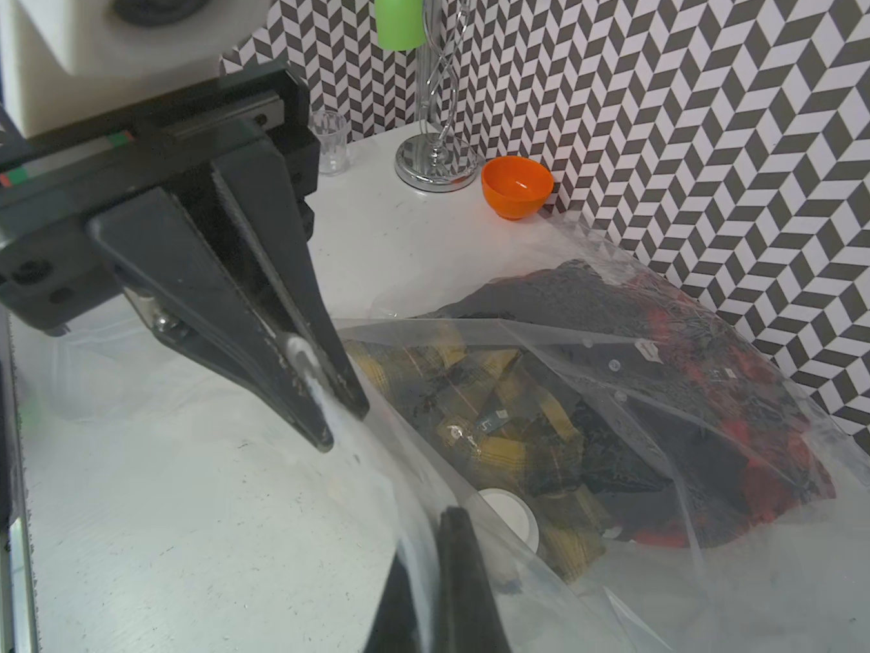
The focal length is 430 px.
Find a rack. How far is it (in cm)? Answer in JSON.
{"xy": [435, 170], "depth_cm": 72.6}
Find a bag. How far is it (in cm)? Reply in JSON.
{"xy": [864, 535], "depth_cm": 41.8}
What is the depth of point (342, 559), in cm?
37.8
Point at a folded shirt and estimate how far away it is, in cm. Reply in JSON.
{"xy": [731, 361], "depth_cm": 49.3}
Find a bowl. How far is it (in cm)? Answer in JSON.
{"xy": [516, 190], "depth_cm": 67.9}
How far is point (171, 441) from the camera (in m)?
0.435
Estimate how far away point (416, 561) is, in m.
0.074
